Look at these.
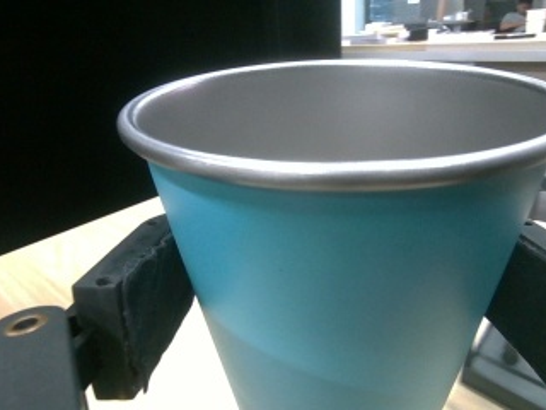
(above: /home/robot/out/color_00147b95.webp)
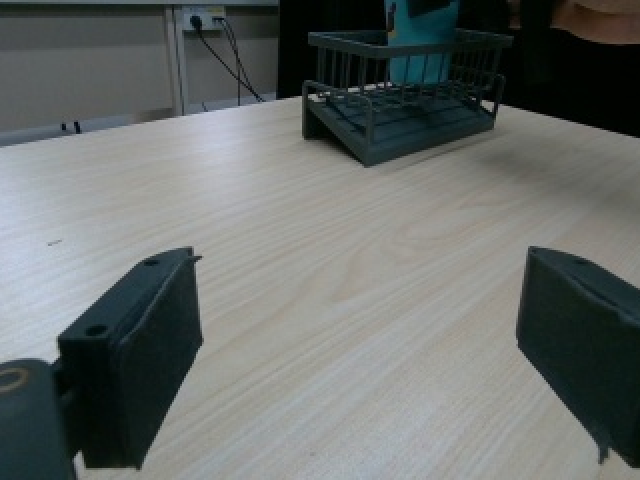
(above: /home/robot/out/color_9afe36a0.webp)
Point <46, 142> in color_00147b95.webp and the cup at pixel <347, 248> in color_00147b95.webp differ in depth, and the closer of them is the cup at pixel <347, 248> in color_00147b95.webp.
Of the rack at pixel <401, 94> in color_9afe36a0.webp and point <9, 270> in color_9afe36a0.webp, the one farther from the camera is the rack at pixel <401, 94> in color_9afe36a0.webp.
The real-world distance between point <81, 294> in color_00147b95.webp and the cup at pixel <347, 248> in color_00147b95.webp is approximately 4.7 cm.
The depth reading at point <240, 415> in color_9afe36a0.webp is 17.4 cm.
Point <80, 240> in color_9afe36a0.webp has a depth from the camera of 27.5 cm.
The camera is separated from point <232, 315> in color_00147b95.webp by 6.5 cm.
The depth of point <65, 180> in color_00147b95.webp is 91.3 cm.
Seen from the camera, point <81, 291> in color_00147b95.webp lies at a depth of 6.5 cm.
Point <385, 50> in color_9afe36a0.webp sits 37.4 cm from the camera.
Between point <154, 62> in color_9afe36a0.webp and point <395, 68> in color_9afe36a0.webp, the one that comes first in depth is point <395, 68> in color_9afe36a0.webp.
